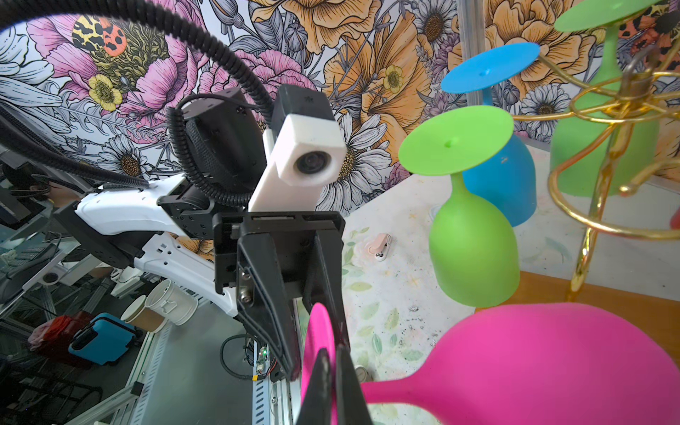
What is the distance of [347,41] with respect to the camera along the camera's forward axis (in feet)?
1.882

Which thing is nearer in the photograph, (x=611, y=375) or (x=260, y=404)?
(x=611, y=375)

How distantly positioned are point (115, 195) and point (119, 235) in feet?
0.292

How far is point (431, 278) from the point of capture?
48.5 cm

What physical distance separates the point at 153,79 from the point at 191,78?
76 millimetres

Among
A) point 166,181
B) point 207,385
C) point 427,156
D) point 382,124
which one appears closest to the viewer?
point 427,156

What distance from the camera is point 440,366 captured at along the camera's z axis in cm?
11.8

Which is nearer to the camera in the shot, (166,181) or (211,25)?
(166,181)

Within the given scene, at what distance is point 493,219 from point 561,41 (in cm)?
53.8

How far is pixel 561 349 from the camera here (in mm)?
110

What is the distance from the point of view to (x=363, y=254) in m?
0.614

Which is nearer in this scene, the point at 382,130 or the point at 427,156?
the point at 427,156

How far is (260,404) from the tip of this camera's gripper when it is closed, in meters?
0.494

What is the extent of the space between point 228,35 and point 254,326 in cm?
59.6

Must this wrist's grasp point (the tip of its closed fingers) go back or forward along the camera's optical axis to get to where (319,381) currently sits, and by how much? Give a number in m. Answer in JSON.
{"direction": "back", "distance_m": 0.020}

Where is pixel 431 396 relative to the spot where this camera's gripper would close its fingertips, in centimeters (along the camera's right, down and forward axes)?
(4.8, 2.6, 1.8)

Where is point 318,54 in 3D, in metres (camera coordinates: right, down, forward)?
(-0.035, -0.384, 0.573)

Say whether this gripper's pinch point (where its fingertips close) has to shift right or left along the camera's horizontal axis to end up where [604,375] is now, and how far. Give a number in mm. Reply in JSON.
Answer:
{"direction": "right", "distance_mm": 120}

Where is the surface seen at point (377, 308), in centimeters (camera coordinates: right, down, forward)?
(9.3, 16.3, 49.5)

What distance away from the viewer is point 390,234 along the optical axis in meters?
0.615

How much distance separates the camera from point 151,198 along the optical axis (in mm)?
279

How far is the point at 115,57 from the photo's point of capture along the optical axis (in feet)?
1.604

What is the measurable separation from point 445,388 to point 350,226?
603mm

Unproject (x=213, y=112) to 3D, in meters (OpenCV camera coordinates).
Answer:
(-0.092, -0.082, 0.184)

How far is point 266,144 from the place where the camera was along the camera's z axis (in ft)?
0.459

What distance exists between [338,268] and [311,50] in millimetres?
583

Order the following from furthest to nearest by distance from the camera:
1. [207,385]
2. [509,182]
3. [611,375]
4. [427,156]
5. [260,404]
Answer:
[207,385], [260,404], [509,182], [427,156], [611,375]
